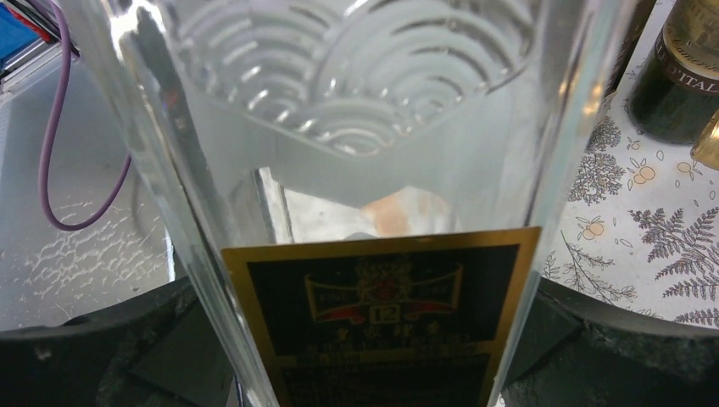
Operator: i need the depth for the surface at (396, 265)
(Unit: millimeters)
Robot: Its depth is about 68 mm.
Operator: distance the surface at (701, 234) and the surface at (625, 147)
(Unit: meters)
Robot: Somewhere around 0.084 m.
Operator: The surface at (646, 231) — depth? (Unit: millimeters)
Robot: The camera is 275 mm from the surface at (646, 231).
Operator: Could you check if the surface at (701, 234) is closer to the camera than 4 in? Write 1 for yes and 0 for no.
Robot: 0
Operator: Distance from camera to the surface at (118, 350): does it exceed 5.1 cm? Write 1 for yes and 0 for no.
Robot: 1
